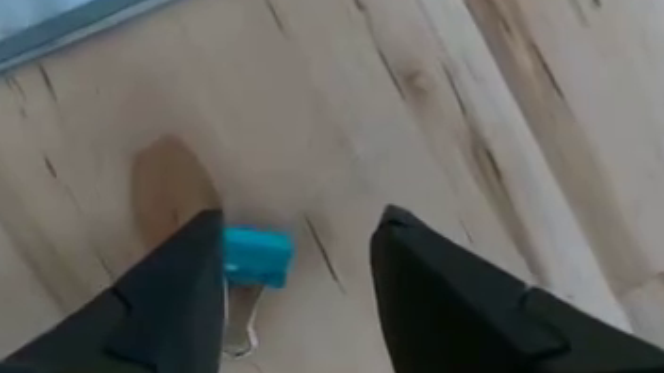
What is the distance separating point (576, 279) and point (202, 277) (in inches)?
3.22

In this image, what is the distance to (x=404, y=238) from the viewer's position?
9.6 centimetres

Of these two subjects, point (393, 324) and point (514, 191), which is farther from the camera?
point (514, 191)

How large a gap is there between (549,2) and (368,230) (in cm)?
5.4

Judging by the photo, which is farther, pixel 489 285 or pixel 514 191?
pixel 514 191

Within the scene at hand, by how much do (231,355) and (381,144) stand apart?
0.050 metres

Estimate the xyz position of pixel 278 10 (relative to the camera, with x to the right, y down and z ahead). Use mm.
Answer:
(-10, -32, 108)

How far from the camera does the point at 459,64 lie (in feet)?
0.380

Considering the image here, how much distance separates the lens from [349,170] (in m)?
0.117

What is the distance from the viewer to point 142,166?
11.0 cm

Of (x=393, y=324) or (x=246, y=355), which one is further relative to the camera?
(x=246, y=355)

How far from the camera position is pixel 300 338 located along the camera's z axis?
0.123 meters

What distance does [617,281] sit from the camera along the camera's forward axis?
0.131m

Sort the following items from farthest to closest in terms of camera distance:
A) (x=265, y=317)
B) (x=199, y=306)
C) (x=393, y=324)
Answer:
1. (x=265, y=317)
2. (x=393, y=324)
3. (x=199, y=306)

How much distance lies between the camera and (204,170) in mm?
113

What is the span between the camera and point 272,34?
0.109m

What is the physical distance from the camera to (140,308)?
0.068 m

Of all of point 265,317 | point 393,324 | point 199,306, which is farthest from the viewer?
point 265,317

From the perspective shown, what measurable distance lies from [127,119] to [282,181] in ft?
0.101

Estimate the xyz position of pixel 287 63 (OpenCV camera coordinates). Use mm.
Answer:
(-8, -22, 110)

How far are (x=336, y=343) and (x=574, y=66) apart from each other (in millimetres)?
69

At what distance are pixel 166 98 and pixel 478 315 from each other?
0.215ft

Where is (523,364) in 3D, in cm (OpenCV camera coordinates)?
(1.8, 1.7, 6.5)
